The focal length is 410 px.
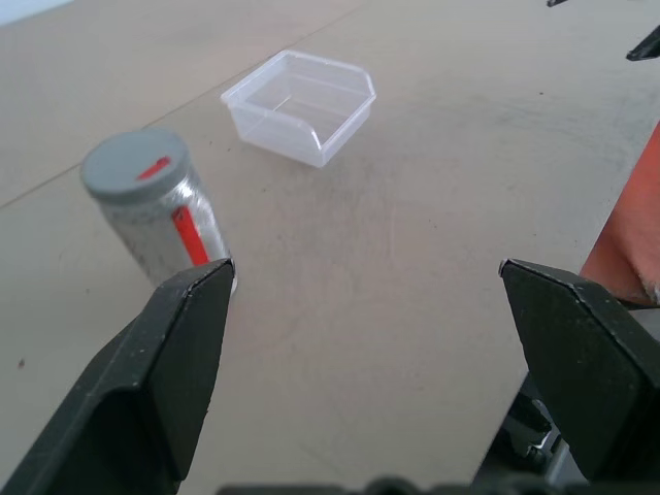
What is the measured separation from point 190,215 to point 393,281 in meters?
0.132

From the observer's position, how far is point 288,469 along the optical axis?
195 mm

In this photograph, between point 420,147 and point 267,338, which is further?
point 420,147

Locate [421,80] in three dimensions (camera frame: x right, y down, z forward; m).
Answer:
(0.094, -0.174, 0.418)

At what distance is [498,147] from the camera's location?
0.347m

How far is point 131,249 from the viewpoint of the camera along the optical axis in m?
0.219

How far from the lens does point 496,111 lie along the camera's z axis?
0.381 meters

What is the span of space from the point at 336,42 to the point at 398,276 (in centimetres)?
33.8

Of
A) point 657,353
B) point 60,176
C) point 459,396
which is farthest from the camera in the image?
point 60,176

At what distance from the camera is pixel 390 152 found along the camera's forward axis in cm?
34.8

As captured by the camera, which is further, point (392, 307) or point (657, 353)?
point (392, 307)

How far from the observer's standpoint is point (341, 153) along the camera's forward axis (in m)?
0.349

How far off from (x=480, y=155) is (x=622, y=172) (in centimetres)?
11.1

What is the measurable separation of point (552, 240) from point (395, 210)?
0.362ft

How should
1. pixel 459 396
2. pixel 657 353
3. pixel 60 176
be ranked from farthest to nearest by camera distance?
1. pixel 60 176
2. pixel 459 396
3. pixel 657 353

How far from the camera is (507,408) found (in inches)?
8.27

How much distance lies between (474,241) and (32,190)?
356mm

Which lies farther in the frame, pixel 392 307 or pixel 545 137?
pixel 545 137

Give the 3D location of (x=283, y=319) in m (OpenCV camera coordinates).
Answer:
(-0.029, 0.043, 0.250)

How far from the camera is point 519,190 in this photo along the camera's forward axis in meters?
0.314

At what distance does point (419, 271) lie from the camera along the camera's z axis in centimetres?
26.9

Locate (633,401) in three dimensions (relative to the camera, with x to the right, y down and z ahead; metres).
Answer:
(0.046, 0.023, 0.061)

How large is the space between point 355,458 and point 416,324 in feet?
0.275
